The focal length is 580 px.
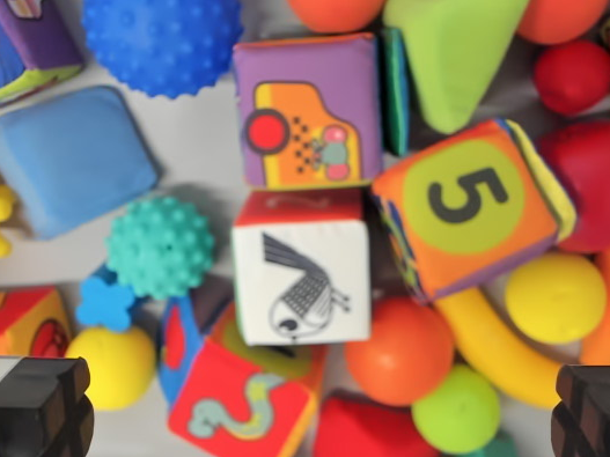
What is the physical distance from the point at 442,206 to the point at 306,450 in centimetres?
26.0

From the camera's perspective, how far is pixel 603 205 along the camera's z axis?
32.2cm

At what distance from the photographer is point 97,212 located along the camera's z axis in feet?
1.236

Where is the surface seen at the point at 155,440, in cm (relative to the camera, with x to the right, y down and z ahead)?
(-11.8, 16.7, 47.3)

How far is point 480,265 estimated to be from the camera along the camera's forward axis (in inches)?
12.02

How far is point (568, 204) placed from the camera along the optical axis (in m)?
0.308

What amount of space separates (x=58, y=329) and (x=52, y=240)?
6.3 cm

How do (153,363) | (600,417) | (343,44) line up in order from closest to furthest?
(600,417)
(343,44)
(153,363)

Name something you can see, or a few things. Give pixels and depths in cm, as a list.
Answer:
- orange ball (398, 351): 36.0 cm
- car (308, 109): 30.5 cm
- spiky blue ball (162, 17): 29.6 cm
- snake (256, 415): 36.8 cm
- grey bin floor (212, 163): 39.6 cm
- small green ball (456, 410): 38.5 cm

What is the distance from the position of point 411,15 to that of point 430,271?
0.132 meters

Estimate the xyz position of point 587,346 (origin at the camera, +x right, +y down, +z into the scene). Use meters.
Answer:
(0.196, 0.082, 0.401)

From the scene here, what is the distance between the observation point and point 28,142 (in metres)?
0.356

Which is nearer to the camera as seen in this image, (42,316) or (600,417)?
(600,417)

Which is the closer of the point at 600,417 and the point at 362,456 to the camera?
the point at 600,417

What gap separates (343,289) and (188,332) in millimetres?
110

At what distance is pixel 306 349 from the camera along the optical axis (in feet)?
1.313

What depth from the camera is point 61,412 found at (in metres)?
0.102

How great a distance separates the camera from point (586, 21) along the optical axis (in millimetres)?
313
